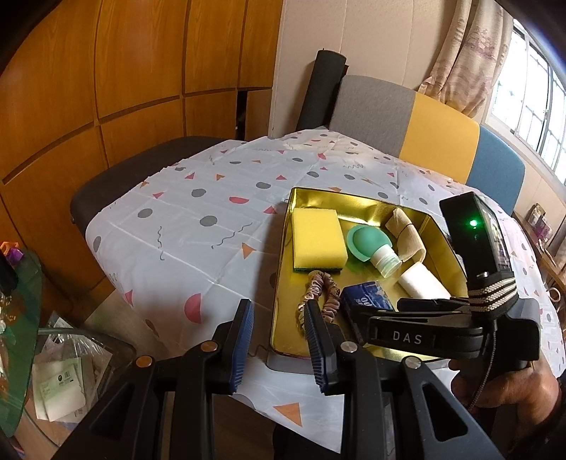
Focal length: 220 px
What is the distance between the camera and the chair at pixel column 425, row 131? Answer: 73.2 cm
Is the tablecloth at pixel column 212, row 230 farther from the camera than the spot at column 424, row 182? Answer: no
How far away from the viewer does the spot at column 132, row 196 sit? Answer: 38.4 cm
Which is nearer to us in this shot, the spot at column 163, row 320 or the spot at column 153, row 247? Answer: the spot at column 163, row 320
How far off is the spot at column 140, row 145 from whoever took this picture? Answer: 60.8 cm
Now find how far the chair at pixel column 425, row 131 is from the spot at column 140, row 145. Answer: 119.9 cm
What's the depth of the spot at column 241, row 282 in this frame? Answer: 26.0 cm
